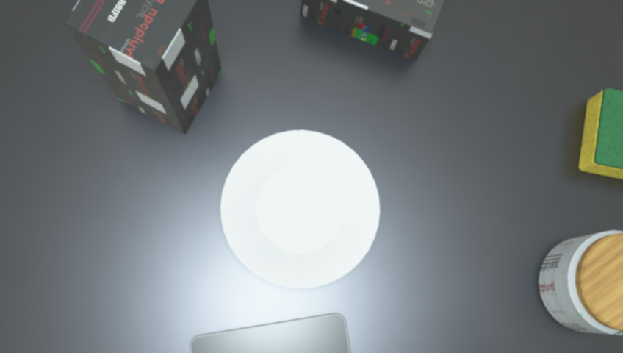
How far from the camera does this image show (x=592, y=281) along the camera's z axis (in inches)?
24.34

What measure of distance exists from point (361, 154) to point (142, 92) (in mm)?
220

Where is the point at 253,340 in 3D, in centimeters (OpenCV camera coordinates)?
(-5.3, 14.9, 67.9)

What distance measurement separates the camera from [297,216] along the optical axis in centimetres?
70.4

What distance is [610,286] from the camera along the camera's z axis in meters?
0.618

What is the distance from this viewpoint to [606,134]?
697 mm

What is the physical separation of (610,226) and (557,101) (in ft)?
0.435

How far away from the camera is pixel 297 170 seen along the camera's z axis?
0.711 m

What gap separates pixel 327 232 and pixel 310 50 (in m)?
0.181

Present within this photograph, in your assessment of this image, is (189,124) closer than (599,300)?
No

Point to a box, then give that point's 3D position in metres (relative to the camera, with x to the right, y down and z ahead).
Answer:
[151,53], at (-0.112, -0.086, 0.523)

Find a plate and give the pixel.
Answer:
[300, 209]

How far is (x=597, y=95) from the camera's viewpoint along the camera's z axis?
2.362 ft

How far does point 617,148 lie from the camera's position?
2.282 feet

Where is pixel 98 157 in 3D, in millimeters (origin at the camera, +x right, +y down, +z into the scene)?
(-201, -18, 707)

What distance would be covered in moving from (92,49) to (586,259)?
1.412ft

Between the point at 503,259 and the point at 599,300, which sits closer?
the point at 599,300

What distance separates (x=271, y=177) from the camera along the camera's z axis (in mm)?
709

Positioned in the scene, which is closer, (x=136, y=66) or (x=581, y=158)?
(x=136, y=66)
